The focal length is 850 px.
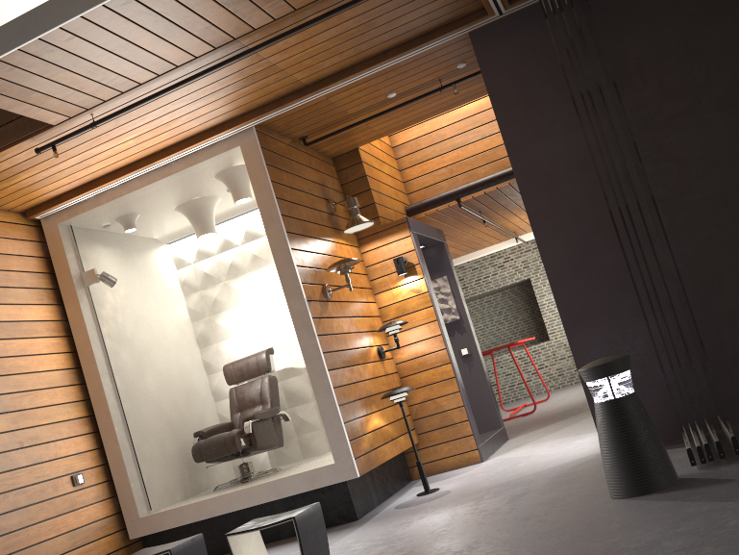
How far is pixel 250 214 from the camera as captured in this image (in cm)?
823

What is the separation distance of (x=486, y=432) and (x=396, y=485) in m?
1.81

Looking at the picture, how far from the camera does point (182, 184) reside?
22.6 ft

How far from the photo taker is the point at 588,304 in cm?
573

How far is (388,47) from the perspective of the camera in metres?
5.87

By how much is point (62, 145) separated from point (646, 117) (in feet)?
12.7

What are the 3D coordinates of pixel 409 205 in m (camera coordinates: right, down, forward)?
(0.42, -0.75, 8.94)

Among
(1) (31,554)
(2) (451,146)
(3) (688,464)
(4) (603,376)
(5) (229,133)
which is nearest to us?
(4) (603,376)

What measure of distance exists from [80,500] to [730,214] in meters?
4.99

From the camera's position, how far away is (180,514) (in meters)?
6.47

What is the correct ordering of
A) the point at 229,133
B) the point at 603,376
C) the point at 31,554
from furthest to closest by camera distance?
the point at 229,133 > the point at 31,554 > the point at 603,376

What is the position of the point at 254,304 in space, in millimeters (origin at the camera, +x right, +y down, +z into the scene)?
(-1112, 261, 8187)

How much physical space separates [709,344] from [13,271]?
5.05m

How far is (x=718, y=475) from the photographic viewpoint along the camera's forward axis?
4.09 m

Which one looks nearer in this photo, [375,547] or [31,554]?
[375,547]

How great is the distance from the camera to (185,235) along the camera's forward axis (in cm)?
829

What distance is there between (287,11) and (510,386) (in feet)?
37.0

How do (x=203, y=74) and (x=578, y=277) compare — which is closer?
(x=203, y=74)

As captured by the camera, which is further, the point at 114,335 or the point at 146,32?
the point at 114,335

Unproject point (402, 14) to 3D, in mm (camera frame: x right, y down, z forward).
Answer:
(202, -1630, 5433)

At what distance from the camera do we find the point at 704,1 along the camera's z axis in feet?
18.3

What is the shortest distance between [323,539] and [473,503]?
4.40ft

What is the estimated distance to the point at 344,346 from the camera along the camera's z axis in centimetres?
666
